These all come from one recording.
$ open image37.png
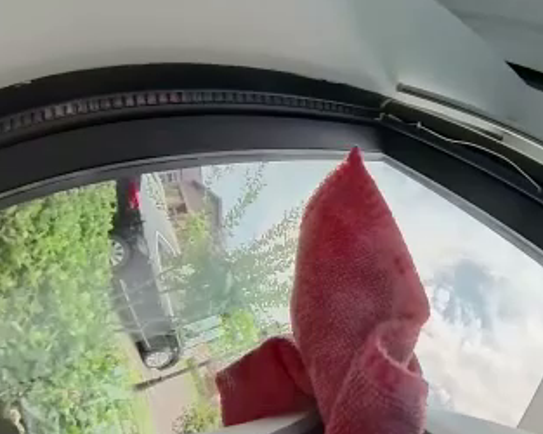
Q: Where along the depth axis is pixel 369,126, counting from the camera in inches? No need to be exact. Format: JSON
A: {"estimate_in": 20}
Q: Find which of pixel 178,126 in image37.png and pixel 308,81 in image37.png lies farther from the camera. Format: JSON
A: {"estimate": "pixel 308,81 in image37.png"}
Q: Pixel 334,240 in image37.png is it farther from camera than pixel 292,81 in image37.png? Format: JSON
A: {"estimate": false}
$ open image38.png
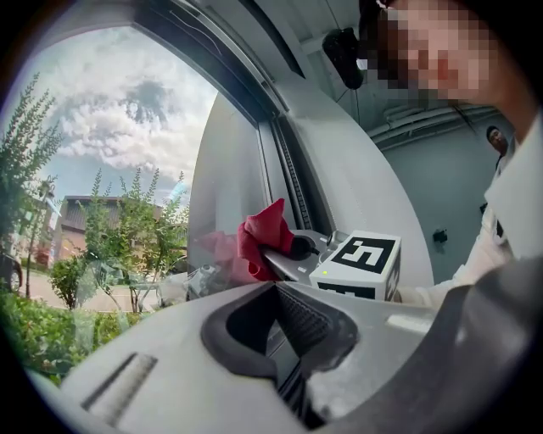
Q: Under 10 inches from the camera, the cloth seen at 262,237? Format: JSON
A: {"estimate": true}
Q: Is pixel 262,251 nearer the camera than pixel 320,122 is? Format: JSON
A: {"estimate": true}
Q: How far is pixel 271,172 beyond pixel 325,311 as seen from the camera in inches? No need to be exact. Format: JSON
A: {"estimate_in": 13}
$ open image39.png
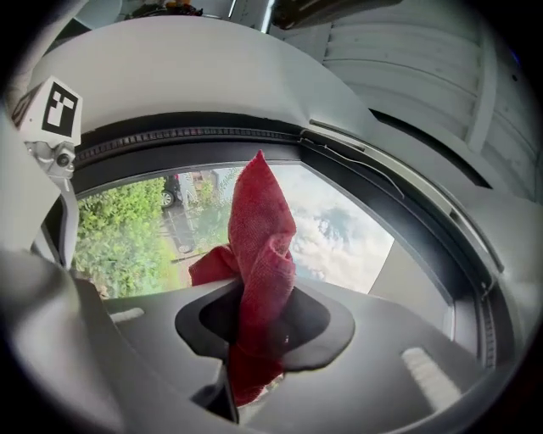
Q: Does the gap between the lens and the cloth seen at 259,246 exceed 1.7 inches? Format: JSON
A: {"estimate": true}
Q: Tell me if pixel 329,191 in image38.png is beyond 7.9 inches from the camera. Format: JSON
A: {"estimate": true}
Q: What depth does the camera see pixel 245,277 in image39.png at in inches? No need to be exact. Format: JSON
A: {"estimate_in": 3}
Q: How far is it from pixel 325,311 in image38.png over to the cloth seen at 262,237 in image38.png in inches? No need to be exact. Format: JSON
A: {"estimate_in": 5}
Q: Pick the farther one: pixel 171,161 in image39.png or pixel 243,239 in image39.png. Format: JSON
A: {"estimate": "pixel 171,161 in image39.png"}
